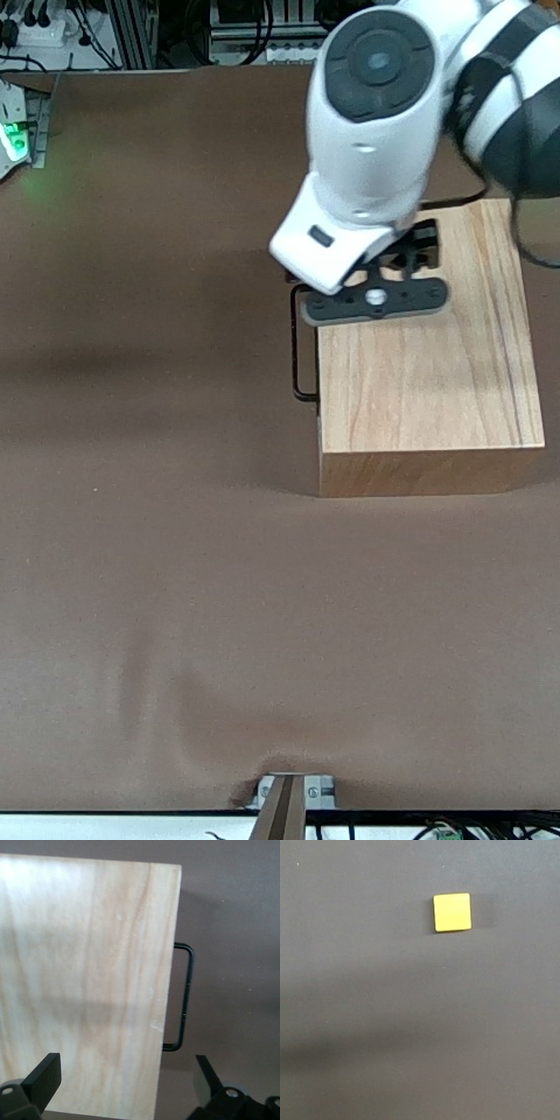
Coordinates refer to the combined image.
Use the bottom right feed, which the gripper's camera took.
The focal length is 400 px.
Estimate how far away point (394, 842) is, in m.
0.581
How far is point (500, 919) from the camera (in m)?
0.602
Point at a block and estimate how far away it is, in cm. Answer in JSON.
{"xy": [452, 912], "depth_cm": 56.8}
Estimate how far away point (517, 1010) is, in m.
0.634
